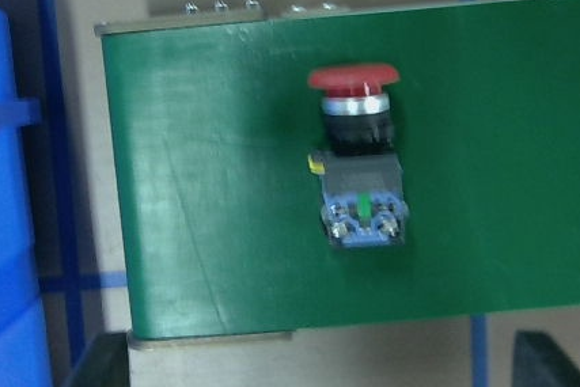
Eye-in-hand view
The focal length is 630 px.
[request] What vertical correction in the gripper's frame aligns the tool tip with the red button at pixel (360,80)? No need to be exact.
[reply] Up by 0.06 m.
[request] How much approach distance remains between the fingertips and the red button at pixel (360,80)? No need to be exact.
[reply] Approximately 0.14 m.
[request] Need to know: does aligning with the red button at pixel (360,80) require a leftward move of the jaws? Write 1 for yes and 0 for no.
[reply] 0
